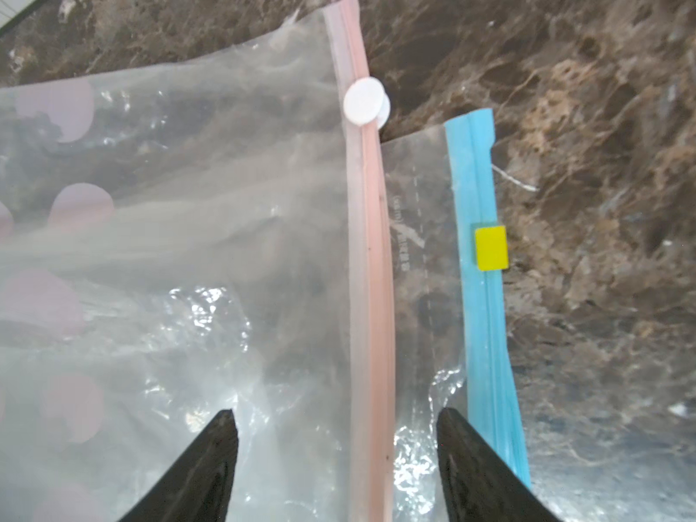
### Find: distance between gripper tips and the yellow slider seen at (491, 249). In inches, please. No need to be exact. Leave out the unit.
3

